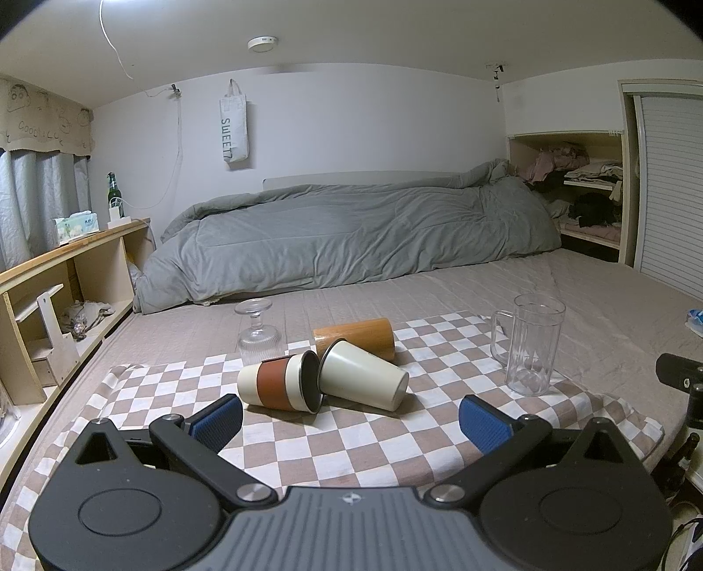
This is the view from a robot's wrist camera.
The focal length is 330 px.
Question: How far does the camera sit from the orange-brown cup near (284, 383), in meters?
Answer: 0.401

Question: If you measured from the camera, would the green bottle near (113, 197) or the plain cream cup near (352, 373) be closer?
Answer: plain cream cup

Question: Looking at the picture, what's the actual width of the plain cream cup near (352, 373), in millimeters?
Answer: 66

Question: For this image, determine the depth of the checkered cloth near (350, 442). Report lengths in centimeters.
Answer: 37.4

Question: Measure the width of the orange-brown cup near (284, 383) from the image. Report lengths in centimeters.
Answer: 6.8

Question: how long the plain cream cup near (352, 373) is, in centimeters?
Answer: 11.6

